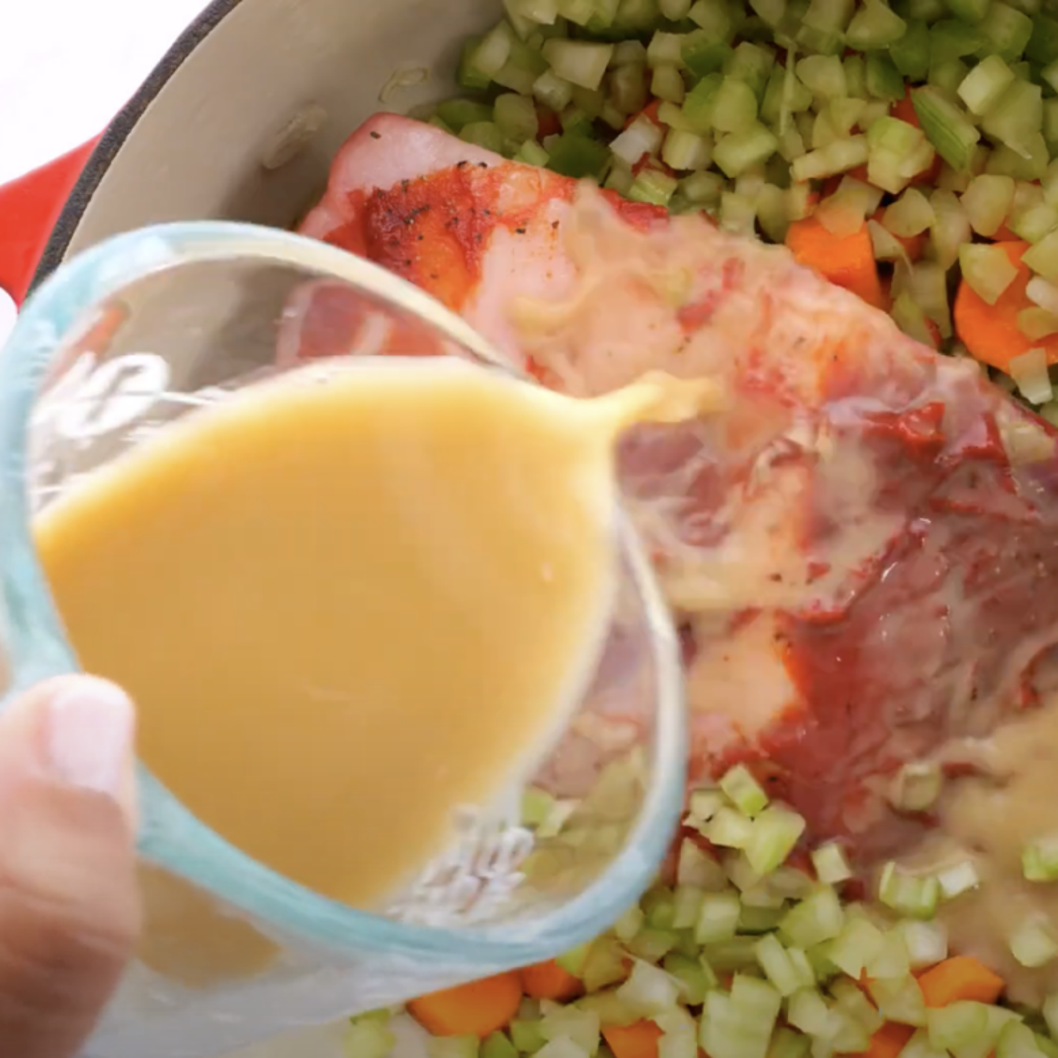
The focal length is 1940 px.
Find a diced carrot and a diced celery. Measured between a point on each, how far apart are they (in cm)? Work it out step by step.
Diced carrot: pixel (469, 1007), depth ≈ 34.3 cm
Diced celery: pixel (946, 126), depth ≈ 35.1 cm
Difference across the image ≈ 17.9 cm
Depth difference = 35.1 - 34.3 = 0.8 cm
Total distance = √(difference across the image² + depth difference²) = √(17.9² + 0.8²) = 17.9 cm
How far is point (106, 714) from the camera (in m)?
0.22
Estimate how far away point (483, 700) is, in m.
0.28
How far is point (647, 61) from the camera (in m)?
0.37
